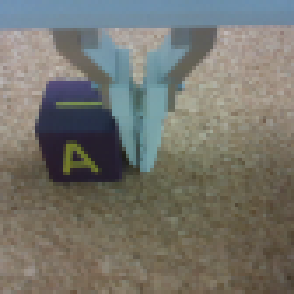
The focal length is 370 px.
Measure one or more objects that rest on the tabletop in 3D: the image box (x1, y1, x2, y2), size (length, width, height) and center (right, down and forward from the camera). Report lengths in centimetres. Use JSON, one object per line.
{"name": "dark purple cube", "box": [35, 80, 122, 182], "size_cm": [3.7, 3.7, 3.7], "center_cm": [-3.0, -0.7, 17.4]}

